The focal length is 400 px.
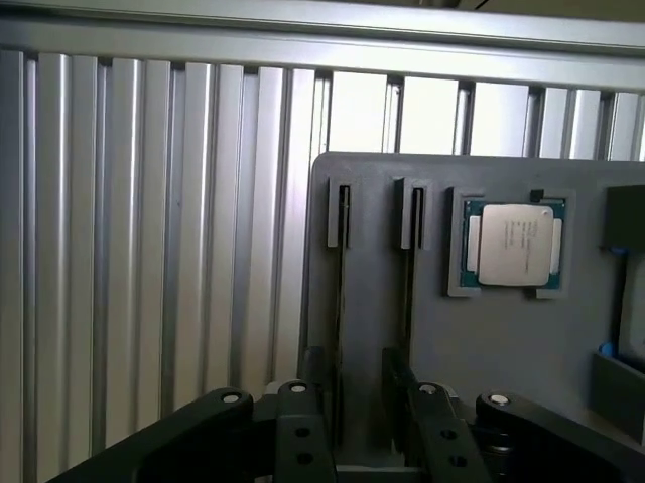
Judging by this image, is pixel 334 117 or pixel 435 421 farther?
pixel 334 117

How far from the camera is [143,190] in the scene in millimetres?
223

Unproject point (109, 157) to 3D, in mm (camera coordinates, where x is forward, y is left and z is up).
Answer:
(223, 120, 50)

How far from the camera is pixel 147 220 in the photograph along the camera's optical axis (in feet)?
0.736

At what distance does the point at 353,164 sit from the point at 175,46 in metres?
0.119

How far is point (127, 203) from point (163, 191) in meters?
0.022

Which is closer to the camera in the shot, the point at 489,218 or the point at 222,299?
the point at 489,218

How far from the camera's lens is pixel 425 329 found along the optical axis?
21.9 cm

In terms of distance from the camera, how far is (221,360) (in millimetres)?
229

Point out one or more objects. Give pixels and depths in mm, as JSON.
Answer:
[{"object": "grey holder plate", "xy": [503, 341], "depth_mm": 220}, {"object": "ram", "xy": [342, 303], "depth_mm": 213}, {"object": "processor chip", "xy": [514, 245], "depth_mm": 202}]

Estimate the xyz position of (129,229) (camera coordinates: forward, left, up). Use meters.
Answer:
(0.224, 0.109, 0.009)

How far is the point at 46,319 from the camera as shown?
0.742 ft

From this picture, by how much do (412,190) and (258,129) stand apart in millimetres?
93

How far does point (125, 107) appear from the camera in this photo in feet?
0.723

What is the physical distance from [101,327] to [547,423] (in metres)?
0.227

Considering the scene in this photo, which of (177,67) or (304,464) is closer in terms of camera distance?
(304,464)

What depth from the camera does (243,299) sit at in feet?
0.747

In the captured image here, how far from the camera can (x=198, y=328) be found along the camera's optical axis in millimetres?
227
